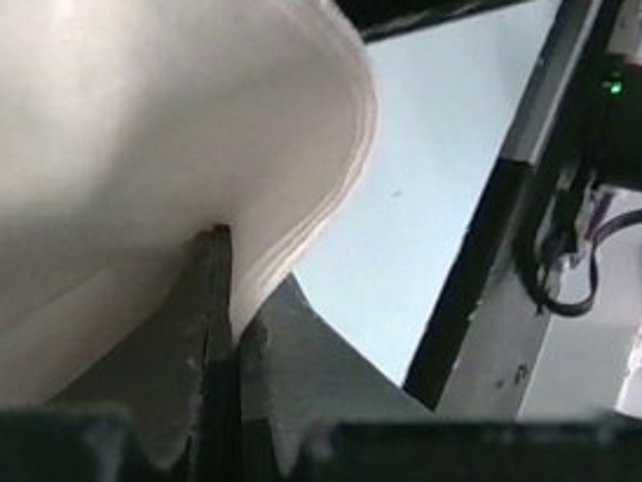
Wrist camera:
Q1. depth from camera for pixel column 533, row 408
A1. 51.6 cm

Q2. Let me know the depth of pixel column 165, row 22.
A2. 8.9 cm

Q3. Between pixel column 542, row 174 and pixel column 354, row 303, which is further from where the shot was taken?
A3. pixel column 542, row 174

Q4. I'd like to know which is nearer the camera: pixel column 237, row 279 or pixel column 453, row 382.
A4. pixel column 237, row 279

Q5. Estimate how far from the lens pixel column 212, row 310 is.
A5. 10.7 cm

Q6. Distance, pixel column 533, row 408 to pixel column 237, row 279?
A6. 42.5 cm

